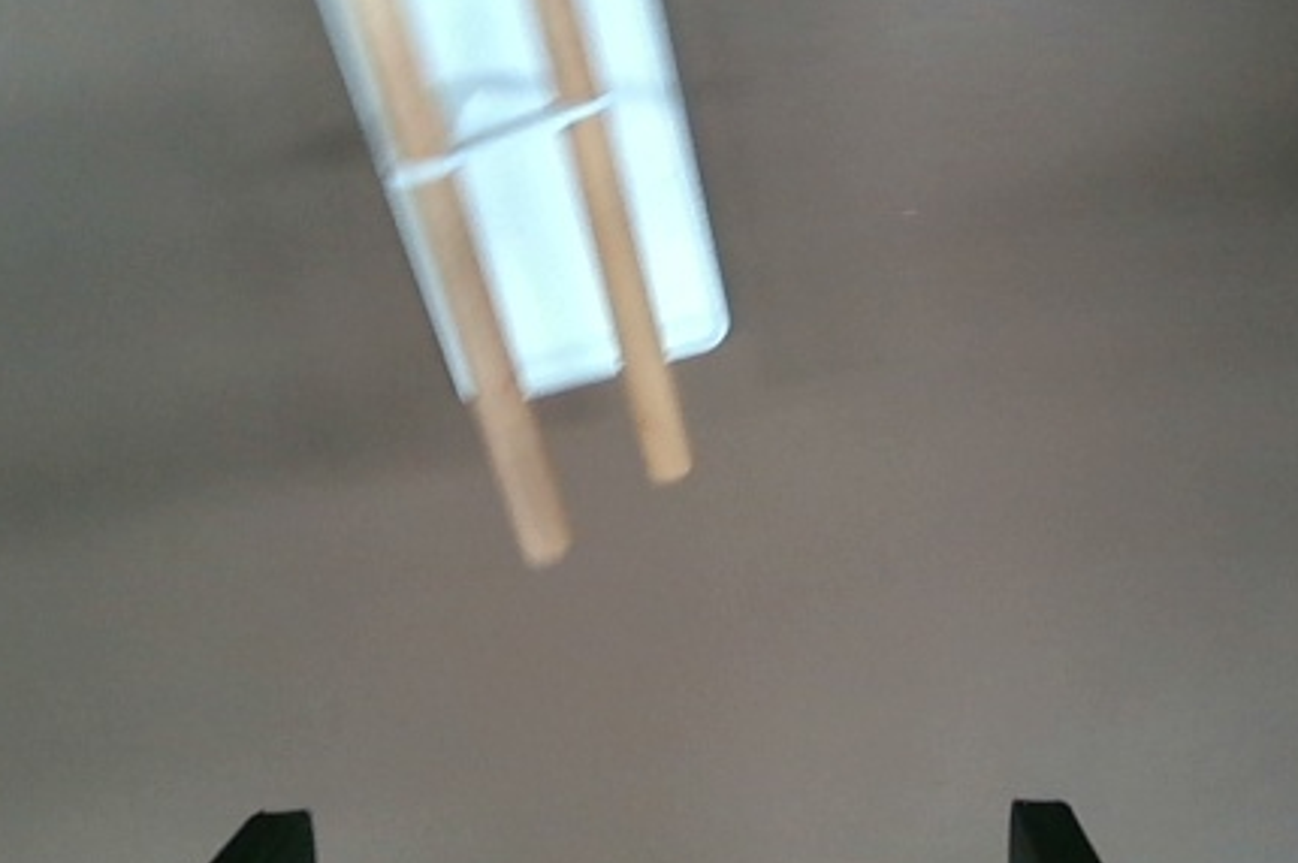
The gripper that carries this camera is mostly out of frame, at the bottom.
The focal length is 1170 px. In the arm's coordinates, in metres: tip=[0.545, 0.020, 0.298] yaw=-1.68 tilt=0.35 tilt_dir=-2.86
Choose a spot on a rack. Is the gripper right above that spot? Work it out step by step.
Rack: at (487, 40)
Where the gripper would land: (612, 327)
Offset right in the image ≈ -0.034 m
Offset up in the image ≈ 0.073 m
Image right, in the arm's axes = (cos(yaw), sin(yaw)) = (cos(-1.68), sin(-1.68)) = (-0.109, -0.994)
Image up, in the arm's axes = (-sin(yaw), cos(yaw)) = (0.994, -0.109)
Move = offset right × image right + offset up × image up = -0.034 × (-0.109, -0.994) + 0.073 × (0.994, -0.109) = (0.076, 0.026) m
Goal = tip + move = (0.545, 0.020) + (0.076, 0.026) = (0.621, 0.046) m
Distance to move = √(0.076² + 0.026²) = 0.080 m
Lined up (within 0.02 m)? 0.080 ≥ 0.02, so no
